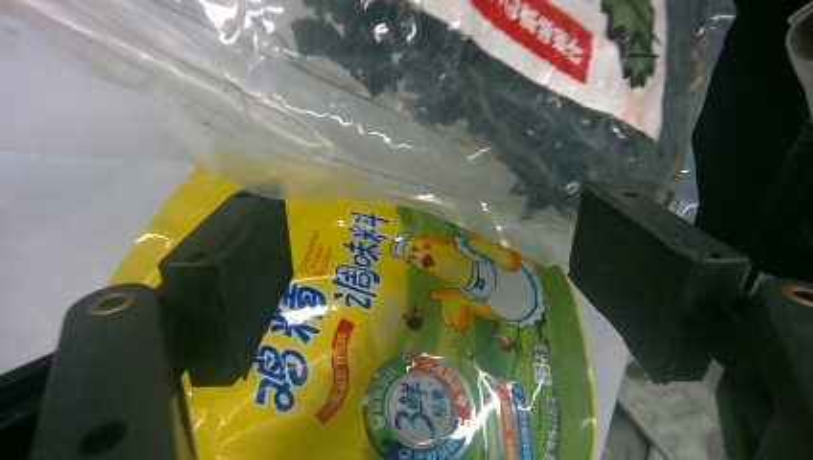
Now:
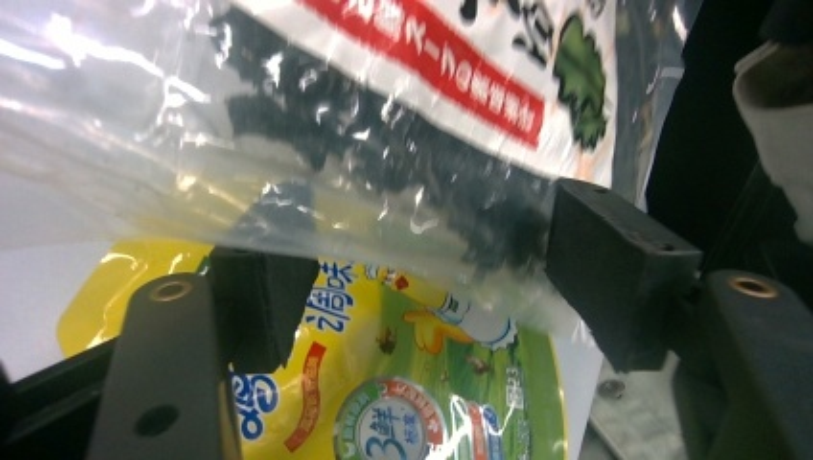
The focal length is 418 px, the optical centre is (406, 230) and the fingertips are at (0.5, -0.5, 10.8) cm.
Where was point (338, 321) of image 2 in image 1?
[365, 298]
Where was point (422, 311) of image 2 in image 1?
[449, 289]
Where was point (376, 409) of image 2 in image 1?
[405, 383]
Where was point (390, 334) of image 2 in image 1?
[417, 311]
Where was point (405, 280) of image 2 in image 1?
[431, 259]
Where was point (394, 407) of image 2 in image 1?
[422, 382]
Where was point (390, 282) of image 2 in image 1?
[416, 260]
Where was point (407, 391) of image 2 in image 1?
[435, 367]
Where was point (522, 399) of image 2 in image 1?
[550, 376]
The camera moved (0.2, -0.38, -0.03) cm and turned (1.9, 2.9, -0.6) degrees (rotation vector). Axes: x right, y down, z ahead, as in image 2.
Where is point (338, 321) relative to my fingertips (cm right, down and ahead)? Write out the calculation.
Match in image 1: (365, 298)
Lens distortion: small
With the camera's turn undone = (365, 298) rotated by (-1.9, -2.9, 0.6) degrees = (342, 312)
Shift in y = 312 − 321 = -9 px, too small to triangulate
Depth ≈ 17.3 cm
Right of the camera = (x − centre x) × depth / focal length = (338 − 406) × 17.3 / 418 = -2.8 cm
Down from the camera = (y − centre y) × depth / focal length = (321 − 230) × 17.3 / 418 = 3.8 cm
From the fingertips = (right, down, depth) − fingertips = (-2.8, 3.8, 17.3) − (0.5, -0.5, 10.8) = (-3.3, 4.3, 6.5) cm
Would the fingertips close on that exact spot? no
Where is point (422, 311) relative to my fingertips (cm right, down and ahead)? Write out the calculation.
Match in image 1: (449, 289)
Lens distortion: small
With the camera's turn undone = (449, 289) rotated by (-1.9, -2.9, 0.6) degrees = (427, 303)
Shift in y = 303 − 311 = -8 px, too small to triangulate
Depth ≈ 18.9 cm
Right of the camera = (x − centre x) × depth / focal length = (422 − 406) × 18.9 / 418 = 0.7 cm
Down from the camera = (y − centre y) × depth / focal length = (311 − 230) × 18.9 / 418 = 3.7 cm
From the fingertips = (right, down, depth) − fingertips = (0.7, 3.7, 18.9) − (0.5, -0.5, 10.8) = (0.2, 4.2, 8.1) cm
Would the fingertips close on that exact spot? no
